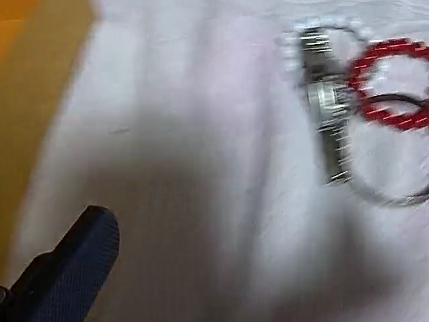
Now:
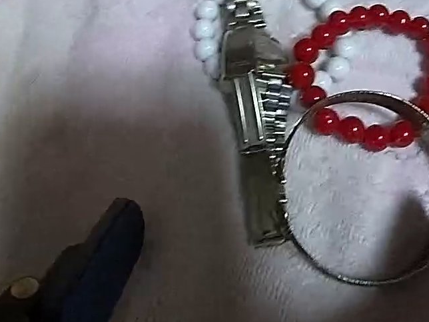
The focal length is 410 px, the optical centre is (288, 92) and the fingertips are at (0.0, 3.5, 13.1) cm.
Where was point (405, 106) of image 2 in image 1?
[421, 103]
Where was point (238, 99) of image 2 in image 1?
[314, 97]
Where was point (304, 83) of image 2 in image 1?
[356, 87]
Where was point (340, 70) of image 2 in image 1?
[379, 80]
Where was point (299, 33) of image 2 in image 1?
[352, 56]
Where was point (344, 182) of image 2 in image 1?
[382, 147]
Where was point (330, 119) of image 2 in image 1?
[373, 110]
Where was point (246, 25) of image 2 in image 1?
[319, 50]
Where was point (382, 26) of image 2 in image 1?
[407, 52]
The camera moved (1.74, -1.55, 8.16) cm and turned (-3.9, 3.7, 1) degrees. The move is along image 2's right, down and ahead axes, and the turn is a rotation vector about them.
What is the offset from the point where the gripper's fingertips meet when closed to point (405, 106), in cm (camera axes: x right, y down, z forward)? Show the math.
Same point in image 1: (421, 103)
Lens distortion: small
Without the rotation = (421, 103) rotated by (3.9, -3.7, -1) degrees = (392, 73)
Disparity in y = 73 − 106 = -33 px
Pixels from centre = 73 − 92 = -19 px
Depth = (focal length × move down − pixels from centre × move ahead) / disparity = (410 × (-1.55) − (-19) × 8.16) / (-33) = (-635.5 − (-155.04)) / (-33) = -480.46 / (-33) = 14.6 cm
Right of the camera = (x − centre x) × depth / focal length = (405 − 288) × 14.6 / 410 = 4.2 cm
Down from the camera = (y − centre y) × depth / focal length = (106 − 92) × 14.6 / 410 = 0.5 cm
Offset = (right, down, depth) − fingertips = (4.2, 0.5, 14.6) − (0.0, 3.5, 13.1) = (4.2, -3.0, 1.5) cm
Would closing now pinch that exact spot? no
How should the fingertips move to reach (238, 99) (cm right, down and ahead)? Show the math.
Same point in image 1: (314, 97)
Lens distortion: small
Without the rotation = (314, 97) rotated by (3.9, -3.7, -1) degrees = (287, 69)
Disparity in x = 287 − 238 = 49 px
Pixels from centre = 287 − 288 = -1 px
Depth = (focal length × move right − pixels from centre × move ahead) / disparity = (410 × 1.74 − (-1) × 8.16) / 49 = (713.4 − (-8.16)) / 49 = 721.56 / 49 = 14.7 cm
Right of the camera = (x − centre x) × depth / focal length = (238 − 288) × 14.7 / 410 = -1.8 cm
Down from the camera = (y − centre y) × depth / focal length = (99 − 92) × 14.7 / 410 = 0.3 cm
Offset = (right, down, depth) − fingertips = (-1.8, 0.3, 14.7) − (0.0, 3.5, 13.1) = (-1.8, -3.2, 1.6) cm
Would closing now pinch that exact spot? no
